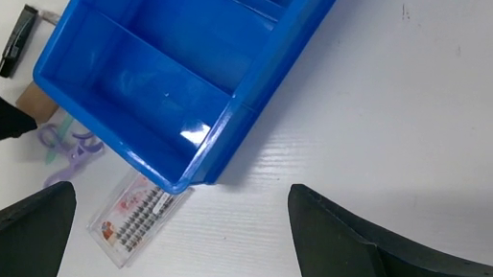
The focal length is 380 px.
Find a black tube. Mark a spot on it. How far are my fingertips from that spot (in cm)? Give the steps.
Where the fingertips would meet: pixel (179, 191), depth ≈ 14.9 cm
Black tube: pixel (11, 54), depth ≈ 47.4 cm
Forward = object depth - fingertip depth = 47.4 - 14.9 = 32.5 cm
Right of the fingertips ≈ -22.6 cm
Down from the fingertips ≈ -13.2 cm
Total distance = √(forward² + right² + down²) = √(32.5² + (-22.6)² + (-13.2)²) = 41.7 cm
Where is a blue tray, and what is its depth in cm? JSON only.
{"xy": [151, 98], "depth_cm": 40.4}
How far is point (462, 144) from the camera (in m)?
0.30
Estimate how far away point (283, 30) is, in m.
0.27
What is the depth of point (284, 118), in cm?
35.3
